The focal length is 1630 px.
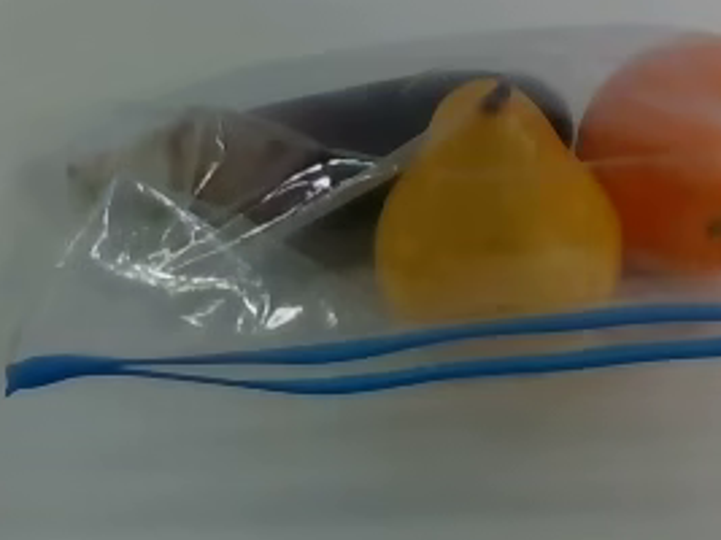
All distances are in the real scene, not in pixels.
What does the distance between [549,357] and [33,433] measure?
161 mm

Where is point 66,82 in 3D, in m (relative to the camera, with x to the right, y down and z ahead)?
(-0.111, -0.071, 0.618)

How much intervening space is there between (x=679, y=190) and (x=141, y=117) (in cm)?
19.8

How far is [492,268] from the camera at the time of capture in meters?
0.486

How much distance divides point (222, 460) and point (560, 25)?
25.7cm

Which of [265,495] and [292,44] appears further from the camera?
[292,44]

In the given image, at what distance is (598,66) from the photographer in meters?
0.631

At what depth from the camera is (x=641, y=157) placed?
20.84 inches

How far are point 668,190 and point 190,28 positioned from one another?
0.216 meters

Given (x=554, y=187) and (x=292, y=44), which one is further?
(x=292, y=44)

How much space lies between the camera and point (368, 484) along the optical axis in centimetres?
49.0

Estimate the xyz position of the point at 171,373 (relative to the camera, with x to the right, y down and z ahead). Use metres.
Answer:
(-0.059, 0.033, 0.510)

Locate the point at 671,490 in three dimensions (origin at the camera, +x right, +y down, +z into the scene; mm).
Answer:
(93, 67, 499)

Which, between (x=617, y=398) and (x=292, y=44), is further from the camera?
(x=292, y=44)

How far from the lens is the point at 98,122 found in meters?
0.598

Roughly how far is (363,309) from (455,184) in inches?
2.43

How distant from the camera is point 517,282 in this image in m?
0.487

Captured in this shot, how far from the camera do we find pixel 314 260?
21.06 inches

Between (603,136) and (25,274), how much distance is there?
0.195 metres

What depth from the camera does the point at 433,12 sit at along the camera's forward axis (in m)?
0.663

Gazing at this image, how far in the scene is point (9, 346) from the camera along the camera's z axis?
51.8 cm
